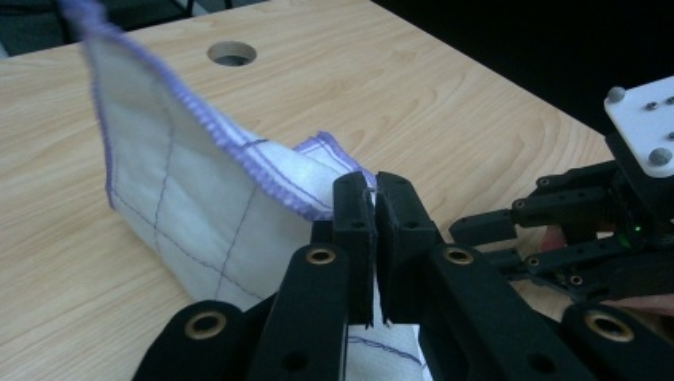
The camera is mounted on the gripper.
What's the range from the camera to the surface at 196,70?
33.2 cm
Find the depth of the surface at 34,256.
19.8 cm
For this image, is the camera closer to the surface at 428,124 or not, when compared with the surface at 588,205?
no
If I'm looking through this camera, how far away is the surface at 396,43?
42.9 cm
